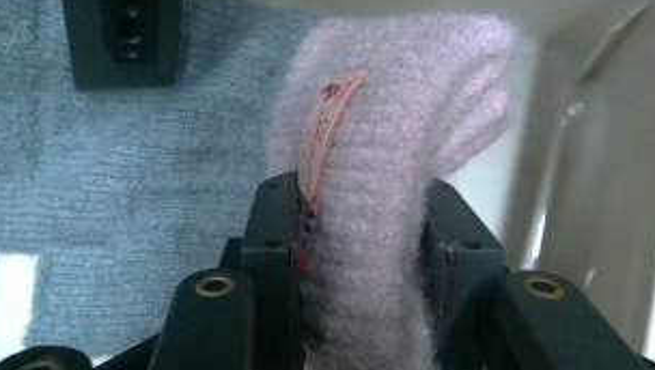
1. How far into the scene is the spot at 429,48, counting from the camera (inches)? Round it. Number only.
4
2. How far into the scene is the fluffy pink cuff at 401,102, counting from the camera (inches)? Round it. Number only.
4
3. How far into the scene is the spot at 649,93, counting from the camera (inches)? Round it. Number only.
6
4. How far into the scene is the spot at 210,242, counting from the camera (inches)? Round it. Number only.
5
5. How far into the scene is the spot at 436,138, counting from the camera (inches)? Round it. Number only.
4
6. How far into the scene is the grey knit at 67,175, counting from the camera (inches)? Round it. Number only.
5
